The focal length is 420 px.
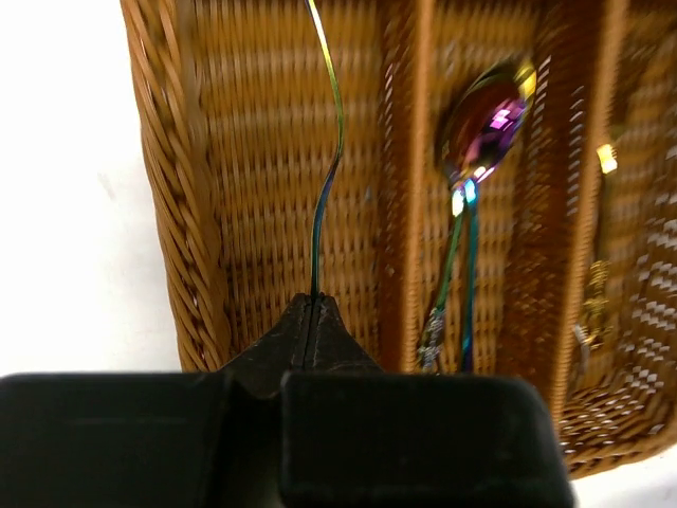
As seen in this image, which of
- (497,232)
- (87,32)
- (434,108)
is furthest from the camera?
(497,232)

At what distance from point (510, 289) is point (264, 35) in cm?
20.0

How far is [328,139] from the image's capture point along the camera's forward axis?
0.211 metres

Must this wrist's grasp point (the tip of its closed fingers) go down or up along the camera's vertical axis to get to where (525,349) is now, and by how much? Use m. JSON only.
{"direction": "down", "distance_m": 0.039}

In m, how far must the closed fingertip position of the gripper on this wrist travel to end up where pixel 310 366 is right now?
0.066

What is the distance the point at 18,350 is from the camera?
0.224 metres

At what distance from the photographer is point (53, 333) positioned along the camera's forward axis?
22.5 centimetres

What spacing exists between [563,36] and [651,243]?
0.495 ft

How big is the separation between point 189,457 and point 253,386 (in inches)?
1.47

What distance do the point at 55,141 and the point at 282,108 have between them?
109 mm

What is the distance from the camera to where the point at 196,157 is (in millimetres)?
171

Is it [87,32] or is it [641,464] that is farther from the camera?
[641,464]

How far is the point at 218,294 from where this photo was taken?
204 millimetres

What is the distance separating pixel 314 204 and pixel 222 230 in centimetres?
5.0

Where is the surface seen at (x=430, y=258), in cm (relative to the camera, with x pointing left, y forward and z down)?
(-5.9, 24.6, 0.0)

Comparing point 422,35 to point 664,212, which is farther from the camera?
point 664,212

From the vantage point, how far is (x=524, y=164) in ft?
0.773

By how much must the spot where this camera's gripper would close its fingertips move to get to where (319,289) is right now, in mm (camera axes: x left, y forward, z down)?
(1, 86, 1)

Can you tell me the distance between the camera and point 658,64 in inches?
9.16

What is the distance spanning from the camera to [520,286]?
24.9 centimetres

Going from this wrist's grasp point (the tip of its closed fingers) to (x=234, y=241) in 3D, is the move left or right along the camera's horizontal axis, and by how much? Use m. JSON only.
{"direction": "left", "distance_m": 0.045}

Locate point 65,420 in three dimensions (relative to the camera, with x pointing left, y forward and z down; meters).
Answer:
(0.021, 0.032, 0.013)

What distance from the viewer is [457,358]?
0.893 feet

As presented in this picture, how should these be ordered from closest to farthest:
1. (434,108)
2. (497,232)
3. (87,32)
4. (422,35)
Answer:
(422,35)
(87,32)
(434,108)
(497,232)

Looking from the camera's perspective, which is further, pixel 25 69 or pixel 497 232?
pixel 497 232

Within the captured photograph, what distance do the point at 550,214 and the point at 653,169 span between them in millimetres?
95

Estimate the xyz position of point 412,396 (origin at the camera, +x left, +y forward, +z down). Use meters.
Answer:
(-0.006, 0.033, 0.011)
